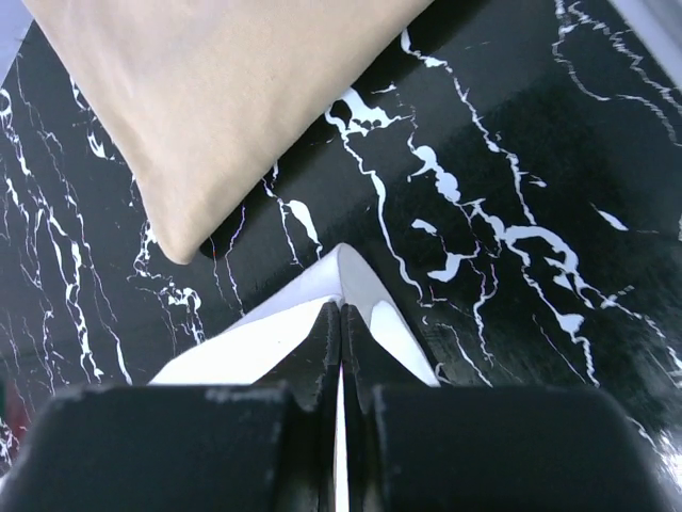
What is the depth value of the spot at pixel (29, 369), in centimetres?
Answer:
approx. 38.6 centimetres
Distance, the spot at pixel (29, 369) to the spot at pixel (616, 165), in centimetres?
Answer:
approx. 47.9 centimetres
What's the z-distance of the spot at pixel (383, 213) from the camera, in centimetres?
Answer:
approx. 19.0 centimetres
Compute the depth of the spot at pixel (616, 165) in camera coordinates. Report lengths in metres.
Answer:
approx. 0.143 metres
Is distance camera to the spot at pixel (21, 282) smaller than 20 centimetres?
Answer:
no
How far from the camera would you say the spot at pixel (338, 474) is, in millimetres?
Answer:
approx. 117 millimetres
